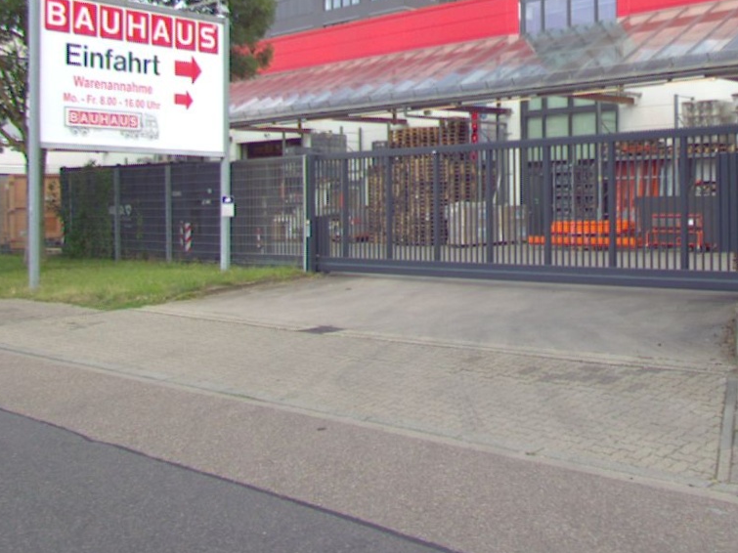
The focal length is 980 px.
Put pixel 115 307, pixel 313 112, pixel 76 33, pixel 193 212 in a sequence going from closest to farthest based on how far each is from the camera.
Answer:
pixel 115 307 < pixel 76 33 < pixel 193 212 < pixel 313 112

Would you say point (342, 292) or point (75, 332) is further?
point (342, 292)

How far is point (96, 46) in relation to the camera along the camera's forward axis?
1926 centimetres

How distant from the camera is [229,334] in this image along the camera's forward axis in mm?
12548

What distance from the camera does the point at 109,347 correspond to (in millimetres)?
12506

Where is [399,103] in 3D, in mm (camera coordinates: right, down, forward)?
(1036, -5589, 32112)

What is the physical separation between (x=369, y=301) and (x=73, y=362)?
204 inches

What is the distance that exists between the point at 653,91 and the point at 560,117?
401 centimetres

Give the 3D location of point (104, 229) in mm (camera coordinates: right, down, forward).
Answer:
(-6906, -1266, 26762)

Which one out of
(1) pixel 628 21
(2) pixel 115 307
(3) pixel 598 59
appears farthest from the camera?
(1) pixel 628 21

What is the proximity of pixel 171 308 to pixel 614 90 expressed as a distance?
14.9 metres

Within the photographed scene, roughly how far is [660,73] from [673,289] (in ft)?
39.2

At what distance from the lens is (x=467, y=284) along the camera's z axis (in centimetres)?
1815

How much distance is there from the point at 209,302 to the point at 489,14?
22.3 metres

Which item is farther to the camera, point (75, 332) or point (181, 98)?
point (181, 98)

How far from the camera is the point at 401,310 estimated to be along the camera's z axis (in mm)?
14110

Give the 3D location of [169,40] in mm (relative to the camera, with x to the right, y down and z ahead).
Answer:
(-4050, -4718, 20272)

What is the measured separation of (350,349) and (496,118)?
81.3ft

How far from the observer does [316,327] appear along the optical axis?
12701 mm

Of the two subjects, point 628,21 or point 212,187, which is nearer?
point 212,187

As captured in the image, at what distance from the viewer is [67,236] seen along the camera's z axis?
28.2 metres

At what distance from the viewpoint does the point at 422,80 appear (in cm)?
3784

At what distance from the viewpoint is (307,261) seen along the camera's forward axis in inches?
808
